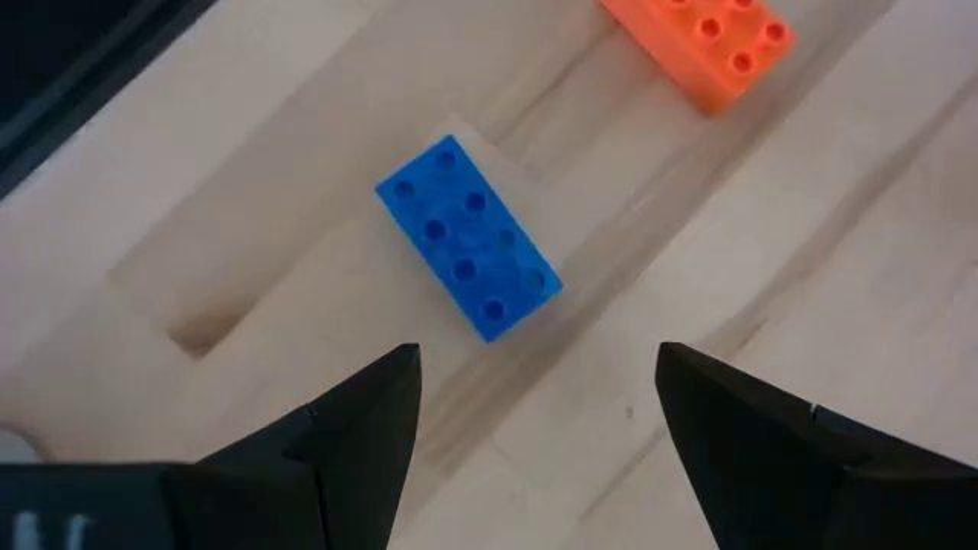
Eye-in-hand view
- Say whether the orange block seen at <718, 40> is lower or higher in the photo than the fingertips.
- higher
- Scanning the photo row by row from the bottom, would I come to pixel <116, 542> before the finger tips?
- yes
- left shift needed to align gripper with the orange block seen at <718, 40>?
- no
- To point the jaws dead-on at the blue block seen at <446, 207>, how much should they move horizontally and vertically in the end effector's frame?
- left 1.0 inches / up 0.8 inches
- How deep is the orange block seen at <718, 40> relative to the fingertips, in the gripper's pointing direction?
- 3.7 inches
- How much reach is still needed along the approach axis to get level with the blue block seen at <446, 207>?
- 2.6 inches
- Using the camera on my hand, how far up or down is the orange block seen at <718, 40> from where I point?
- up 2.9 inches
